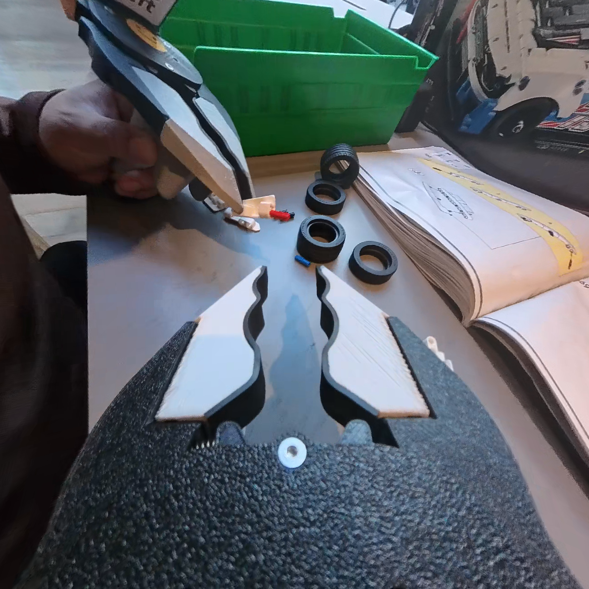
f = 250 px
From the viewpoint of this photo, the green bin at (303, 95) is 26.6 cm away.
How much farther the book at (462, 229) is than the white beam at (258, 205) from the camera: 5.7 cm.
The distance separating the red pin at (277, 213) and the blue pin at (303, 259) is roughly 6.8 cm.
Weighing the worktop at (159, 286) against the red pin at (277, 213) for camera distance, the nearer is the red pin.
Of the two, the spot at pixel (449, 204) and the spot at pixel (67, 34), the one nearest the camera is the spot at pixel (449, 204).
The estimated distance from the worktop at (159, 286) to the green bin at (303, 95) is 24.9 cm.
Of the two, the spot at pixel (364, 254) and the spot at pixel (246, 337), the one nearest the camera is the spot at pixel (246, 337).
